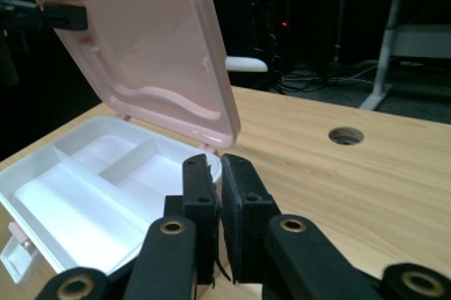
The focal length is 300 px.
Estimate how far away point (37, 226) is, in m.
0.280
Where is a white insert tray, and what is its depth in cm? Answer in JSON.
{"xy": [80, 193], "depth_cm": 30.9}
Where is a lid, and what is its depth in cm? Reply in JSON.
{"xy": [148, 53], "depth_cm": 27.9}
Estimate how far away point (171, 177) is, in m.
0.298
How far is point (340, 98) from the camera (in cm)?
174.1
